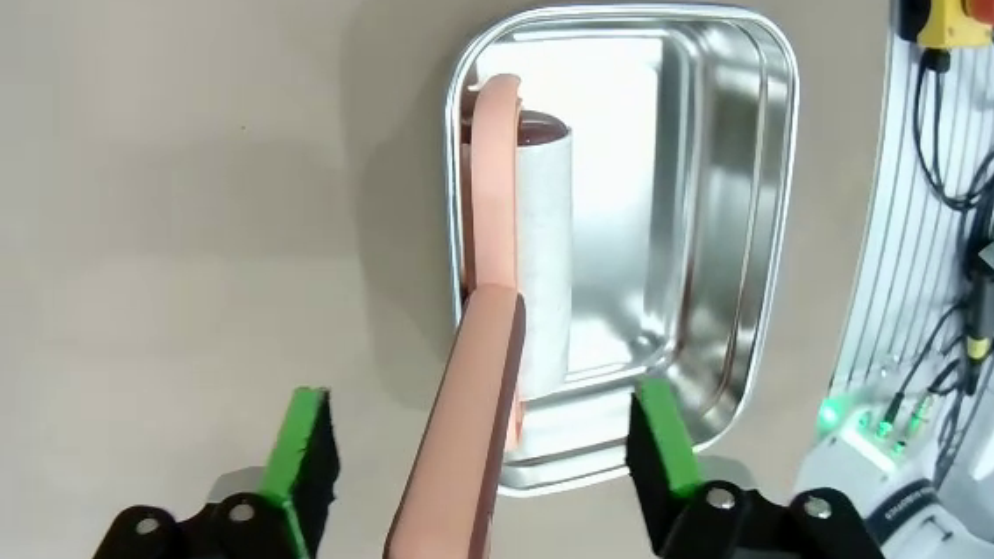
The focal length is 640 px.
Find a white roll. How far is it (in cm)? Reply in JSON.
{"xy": [546, 228], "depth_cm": 21.0}
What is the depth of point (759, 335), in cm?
23.7
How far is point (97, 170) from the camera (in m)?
0.209
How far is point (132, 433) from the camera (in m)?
0.252
